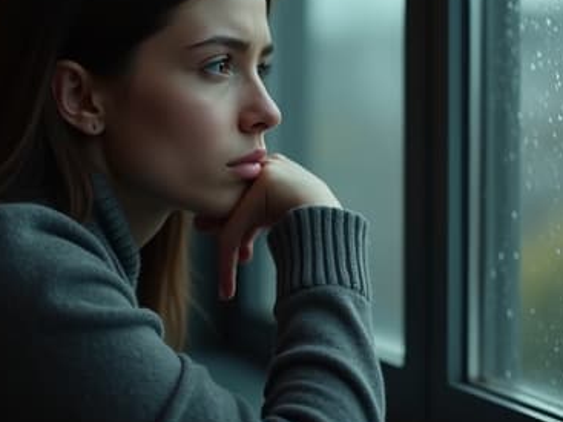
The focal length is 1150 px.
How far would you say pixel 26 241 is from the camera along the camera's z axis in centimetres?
90

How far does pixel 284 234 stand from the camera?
1.02 meters

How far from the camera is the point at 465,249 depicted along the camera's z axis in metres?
1.27

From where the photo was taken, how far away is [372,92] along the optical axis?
5.37 feet

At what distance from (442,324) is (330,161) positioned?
0.59m

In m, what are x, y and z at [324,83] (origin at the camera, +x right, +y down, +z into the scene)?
(0.07, -0.21, 1.87)

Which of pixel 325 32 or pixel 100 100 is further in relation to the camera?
pixel 325 32

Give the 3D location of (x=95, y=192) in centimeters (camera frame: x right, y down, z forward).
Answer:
(-17, -2, 107)

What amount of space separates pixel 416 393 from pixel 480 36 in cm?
42

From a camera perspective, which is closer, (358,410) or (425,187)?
(358,410)

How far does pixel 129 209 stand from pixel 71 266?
9.5 inches

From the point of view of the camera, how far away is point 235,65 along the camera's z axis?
1082mm

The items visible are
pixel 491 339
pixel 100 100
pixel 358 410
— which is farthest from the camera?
pixel 491 339

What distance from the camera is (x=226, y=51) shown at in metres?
1.07

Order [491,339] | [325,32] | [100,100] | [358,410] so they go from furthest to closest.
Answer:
[325,32]
[491,339]
[100,100]
[358,410]

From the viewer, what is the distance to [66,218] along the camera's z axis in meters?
0.95

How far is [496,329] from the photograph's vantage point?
1.25m

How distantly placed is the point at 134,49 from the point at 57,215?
19cm

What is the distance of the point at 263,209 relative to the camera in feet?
3.55

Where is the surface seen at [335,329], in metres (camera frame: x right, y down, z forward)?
(0.04, 0.10, 0.94)

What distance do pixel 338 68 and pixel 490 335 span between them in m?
0.66

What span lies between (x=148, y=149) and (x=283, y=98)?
102 centimetres

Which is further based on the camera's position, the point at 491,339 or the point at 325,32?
the point at 325,32
